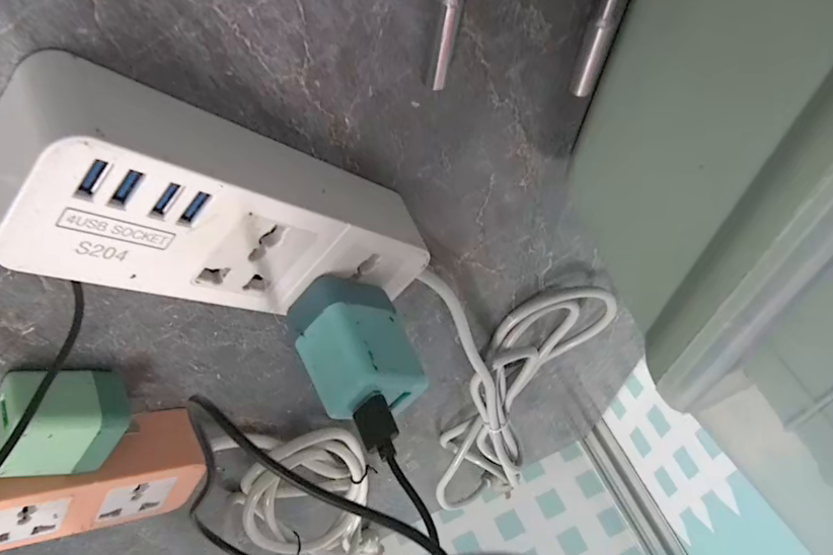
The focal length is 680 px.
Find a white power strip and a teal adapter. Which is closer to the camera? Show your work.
White power strip: pixel (128, 193), depth ≈ 18.6 cm
Teal adapter: pixel (351, 336), depth ≈ 24.4 cm
Compare the depths: 18.6 < 24.4
Closer to the camera: white power strip
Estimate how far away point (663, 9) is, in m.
0.231
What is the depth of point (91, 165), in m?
0.173
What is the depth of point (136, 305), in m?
0.271
